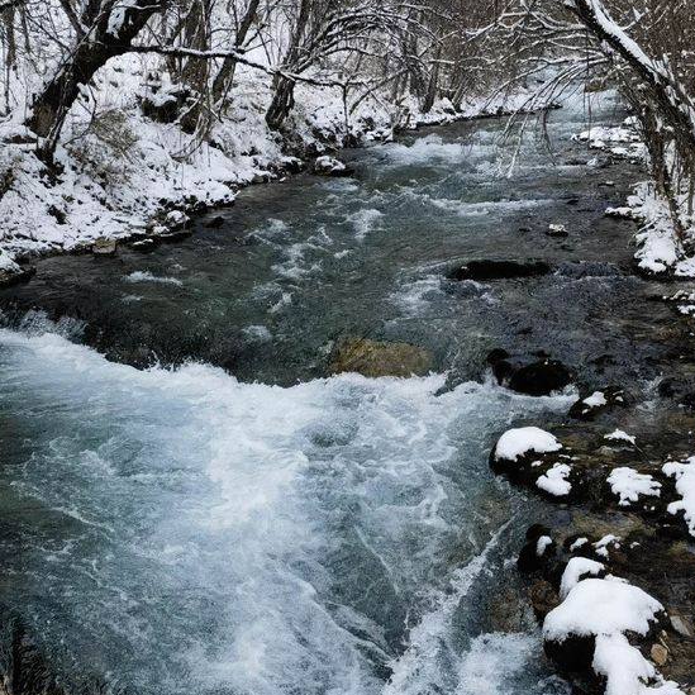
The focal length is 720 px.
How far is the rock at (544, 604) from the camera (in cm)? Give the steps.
Endpoints: (541, 580), (539, 622)
Real span ≈ 25.2 cm
Span in the image = √((541 − 539)² + (622 − 580)²) = 42 px
Depth = focal length × real span / span in the image = 720 × 25.2 / 42 = 432.0 cm
